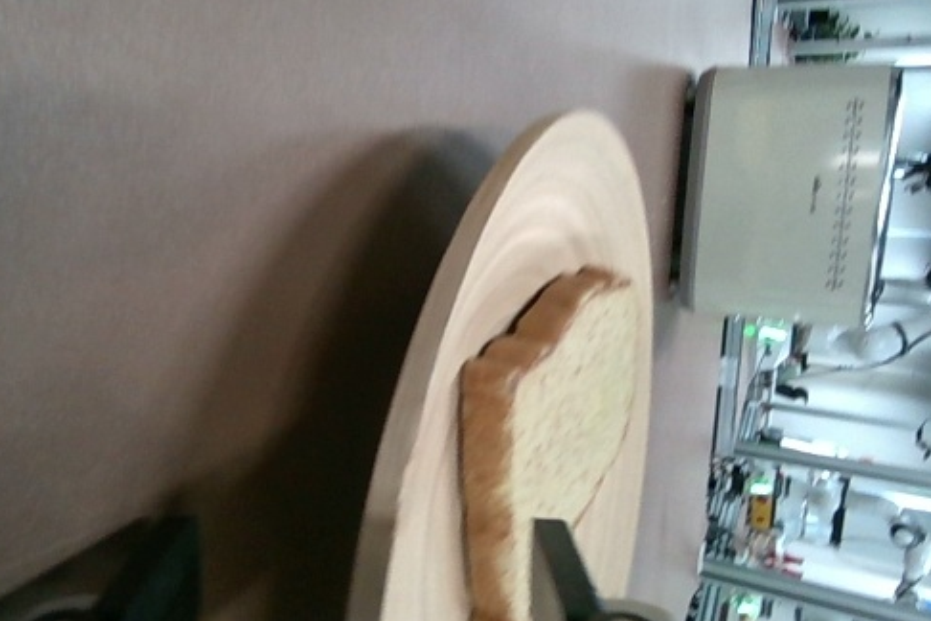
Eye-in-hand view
In the photo, the pale wooden plate @ [554, 209] is found to the right of the gripper.
Distance from the claw tips to the bread @ [546, 393] is estimated at 4.5 in.
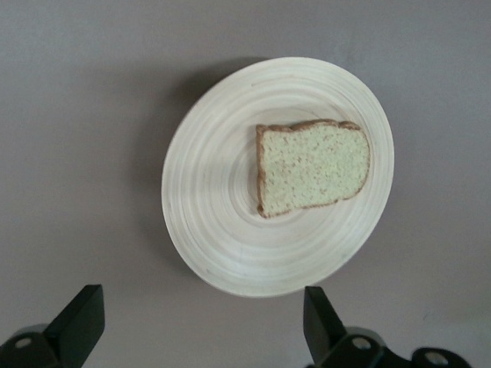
In the photo, the bread @ [313, 162] is found to the right of the gripper.
Distance from the claw tips to the plate @ [249, 255] is estimated at 11.5 in.
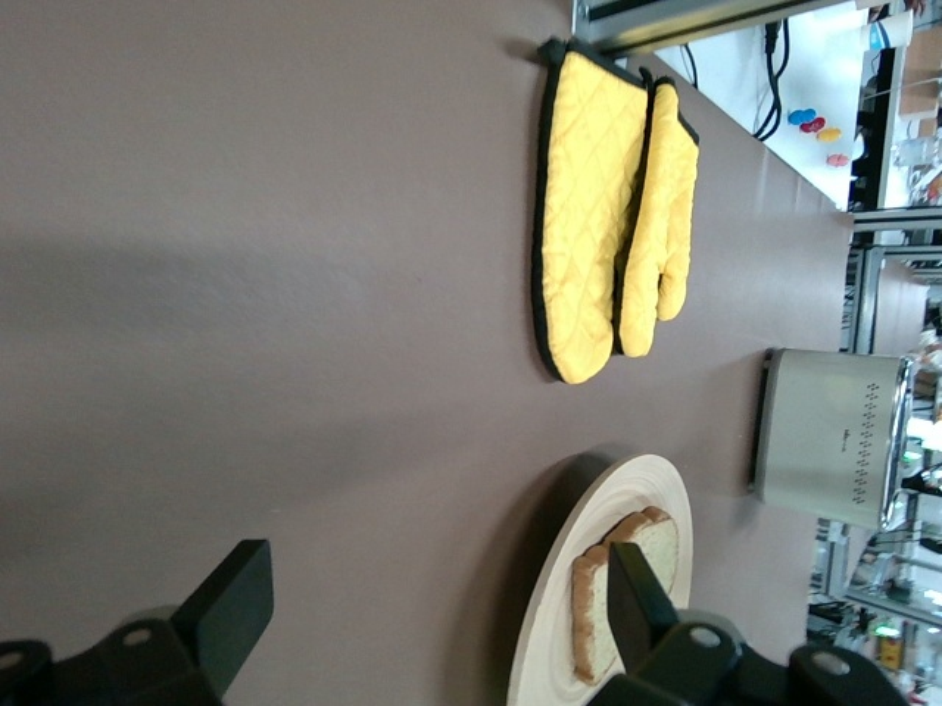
In the photo, the bread @ [649, 528] is found to the right of the gripper.
Distance from the claw tips to the plate @ [642, 481] is estimated at 14.0 in.
